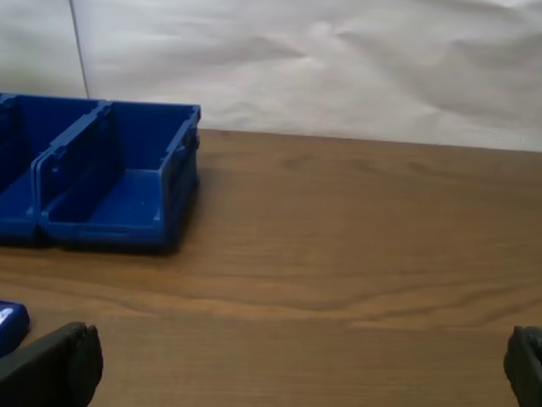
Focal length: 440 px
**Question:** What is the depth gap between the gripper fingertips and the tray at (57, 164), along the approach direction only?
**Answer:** 25.0 centimetres

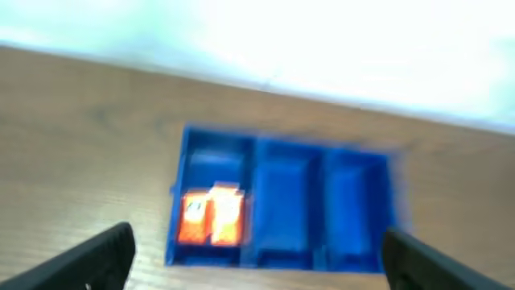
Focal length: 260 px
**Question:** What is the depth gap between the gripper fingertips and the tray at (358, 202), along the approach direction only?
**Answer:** 27.8 centimetres

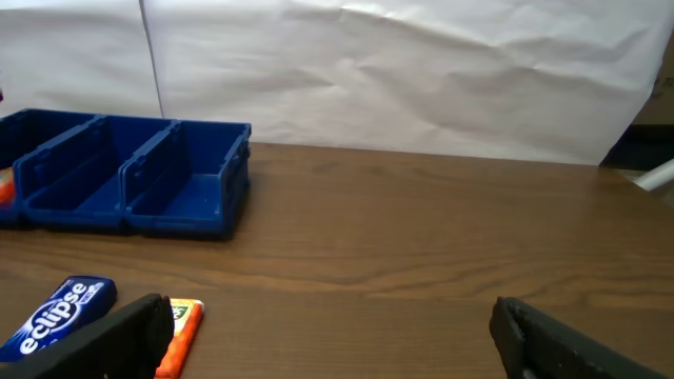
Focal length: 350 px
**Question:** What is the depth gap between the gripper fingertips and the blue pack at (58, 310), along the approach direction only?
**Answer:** 10.7 centimetres

